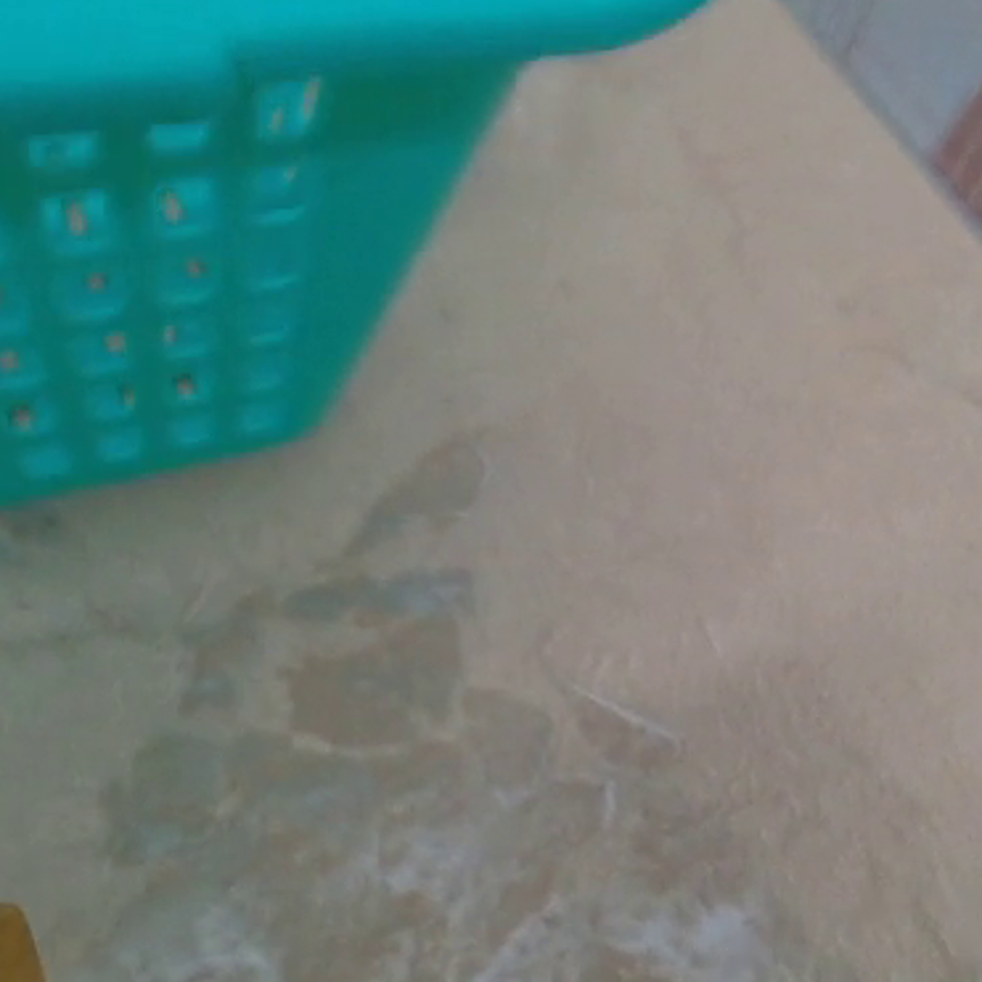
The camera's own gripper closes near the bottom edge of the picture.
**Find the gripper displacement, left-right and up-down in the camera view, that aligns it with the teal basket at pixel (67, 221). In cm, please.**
Left: 5.2cm, up: 5.8cm

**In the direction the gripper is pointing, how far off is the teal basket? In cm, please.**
Around 4.6cm

